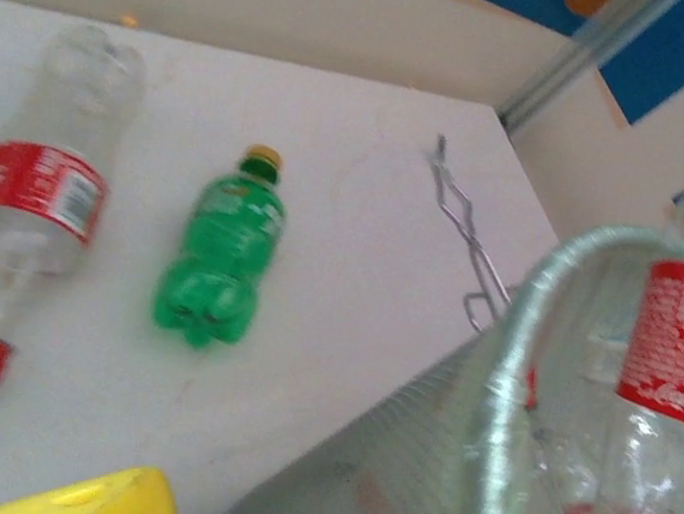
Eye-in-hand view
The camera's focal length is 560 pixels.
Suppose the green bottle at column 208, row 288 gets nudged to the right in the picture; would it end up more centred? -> Yes
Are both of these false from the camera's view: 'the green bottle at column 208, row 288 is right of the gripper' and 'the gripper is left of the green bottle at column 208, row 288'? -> Yes
